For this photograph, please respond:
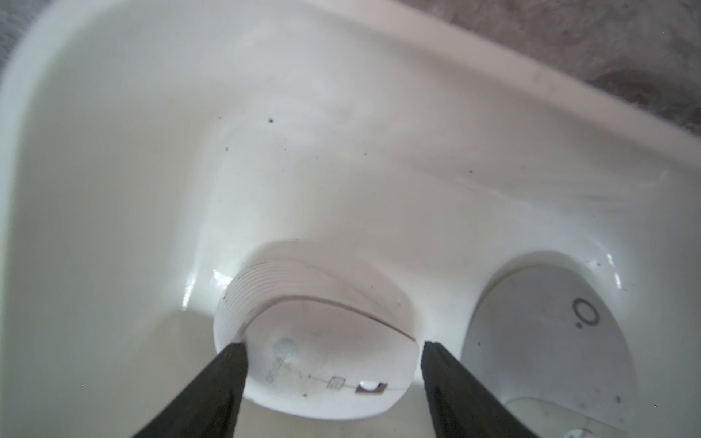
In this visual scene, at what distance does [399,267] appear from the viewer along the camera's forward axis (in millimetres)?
125

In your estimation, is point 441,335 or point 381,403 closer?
point 381,403

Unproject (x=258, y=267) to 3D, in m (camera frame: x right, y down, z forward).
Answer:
(-0.036, 0.023, 0.114)

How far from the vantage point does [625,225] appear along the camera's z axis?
4.90 inches

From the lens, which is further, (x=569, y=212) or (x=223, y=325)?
(x=569, y=212)

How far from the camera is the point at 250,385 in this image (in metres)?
0.095

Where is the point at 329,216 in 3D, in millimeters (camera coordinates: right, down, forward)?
(-3, 0, 118)

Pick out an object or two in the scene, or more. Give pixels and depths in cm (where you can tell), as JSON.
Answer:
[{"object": "ridged white mouse", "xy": [323, 314], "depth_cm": 10.3}, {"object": "storage box", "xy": [114, 152]}]

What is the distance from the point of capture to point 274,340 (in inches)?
3.75

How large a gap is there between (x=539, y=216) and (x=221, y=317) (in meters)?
0.159

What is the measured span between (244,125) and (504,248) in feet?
0.452

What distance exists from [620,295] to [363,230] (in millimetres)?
144

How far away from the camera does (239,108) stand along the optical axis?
0.100 meters

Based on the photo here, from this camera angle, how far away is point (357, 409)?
0.107 meters

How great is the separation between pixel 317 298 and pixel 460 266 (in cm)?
7.6

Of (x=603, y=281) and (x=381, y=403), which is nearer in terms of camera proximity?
(x=381, y=403)

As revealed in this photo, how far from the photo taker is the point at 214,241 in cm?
11.9

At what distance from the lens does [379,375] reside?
106 millimetres
